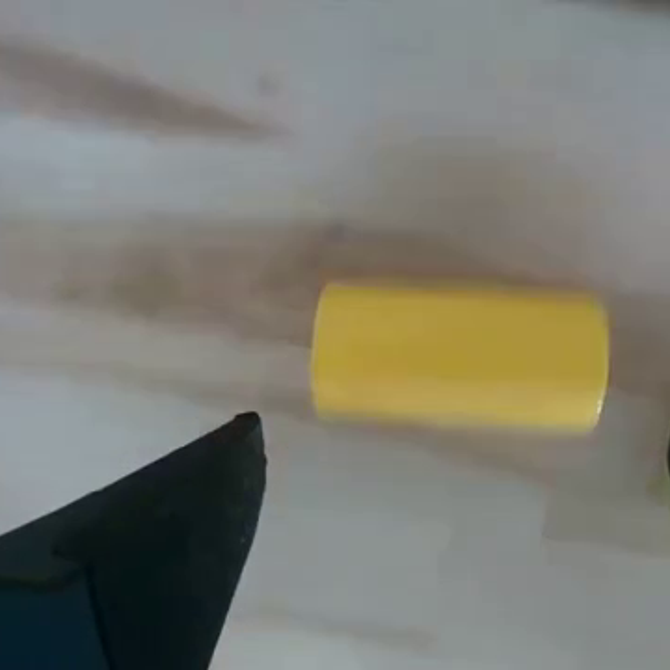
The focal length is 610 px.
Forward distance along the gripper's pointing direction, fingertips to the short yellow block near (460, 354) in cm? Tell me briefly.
About 1.9 centimeters along the axis.

